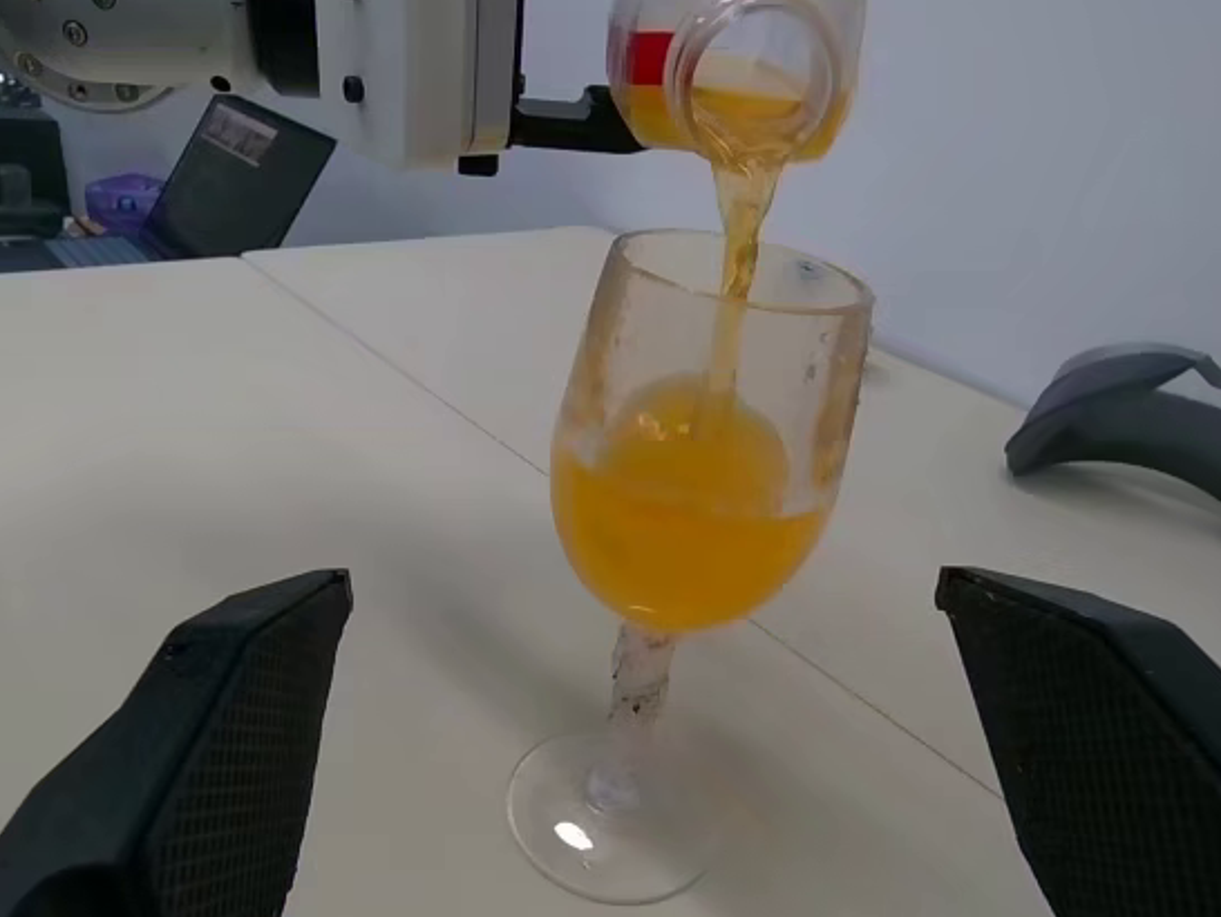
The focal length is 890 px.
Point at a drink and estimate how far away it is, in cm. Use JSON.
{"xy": [680, 533], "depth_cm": 19.3}
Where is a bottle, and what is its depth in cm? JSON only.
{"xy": [774, 97], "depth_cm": 19.0}
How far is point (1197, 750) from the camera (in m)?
0.06
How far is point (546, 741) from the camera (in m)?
0.30
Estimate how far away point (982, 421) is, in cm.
60.6
